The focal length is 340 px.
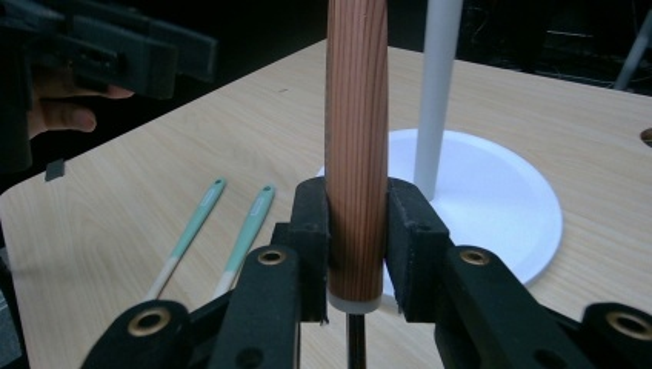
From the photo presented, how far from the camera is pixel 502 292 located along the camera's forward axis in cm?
5.9

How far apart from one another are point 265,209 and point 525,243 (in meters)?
0.216

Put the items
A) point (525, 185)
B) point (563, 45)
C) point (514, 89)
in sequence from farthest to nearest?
point (563, 45)
point (514, 89)
point (525, 185)

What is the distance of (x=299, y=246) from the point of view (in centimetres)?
7.0

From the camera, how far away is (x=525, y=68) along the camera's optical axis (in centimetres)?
158.2

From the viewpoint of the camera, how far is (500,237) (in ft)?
0.822

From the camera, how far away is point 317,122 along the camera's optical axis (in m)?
0.433

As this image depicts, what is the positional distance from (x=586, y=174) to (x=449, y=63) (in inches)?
7.66

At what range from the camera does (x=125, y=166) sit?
0.418 m

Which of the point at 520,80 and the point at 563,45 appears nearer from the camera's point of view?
the point at 520,80

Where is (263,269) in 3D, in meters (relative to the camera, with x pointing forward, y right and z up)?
(0.064, -0.012, -0.016)

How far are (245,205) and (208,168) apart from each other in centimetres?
9.0

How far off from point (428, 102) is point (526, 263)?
131 millimetres

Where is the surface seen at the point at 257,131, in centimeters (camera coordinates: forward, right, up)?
(43.7, -8.9, 6.9)

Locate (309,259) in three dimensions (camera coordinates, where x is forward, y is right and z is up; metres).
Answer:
(0.071, -0.003, -0.016)

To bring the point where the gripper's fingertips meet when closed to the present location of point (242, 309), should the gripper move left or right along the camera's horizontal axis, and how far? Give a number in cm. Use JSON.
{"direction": "left", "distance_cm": 2.2}

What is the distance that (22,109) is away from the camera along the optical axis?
0.159 m

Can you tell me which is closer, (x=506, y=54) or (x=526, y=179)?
(x=526, y=179)

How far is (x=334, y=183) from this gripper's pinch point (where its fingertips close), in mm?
30

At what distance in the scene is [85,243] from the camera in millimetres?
323

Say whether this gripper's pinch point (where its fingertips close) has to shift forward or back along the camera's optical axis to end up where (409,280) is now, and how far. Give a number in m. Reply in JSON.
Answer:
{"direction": "back", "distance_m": 0.038}

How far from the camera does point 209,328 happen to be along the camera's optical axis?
65 millimetres

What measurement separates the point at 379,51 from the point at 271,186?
27.2cm

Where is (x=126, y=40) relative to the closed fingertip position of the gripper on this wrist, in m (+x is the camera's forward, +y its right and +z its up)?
(0.021, -0.089, 0.064)

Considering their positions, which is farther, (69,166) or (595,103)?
(69,166)

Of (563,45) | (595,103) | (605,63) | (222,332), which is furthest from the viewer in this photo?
(563,45)

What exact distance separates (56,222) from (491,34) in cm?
206.2
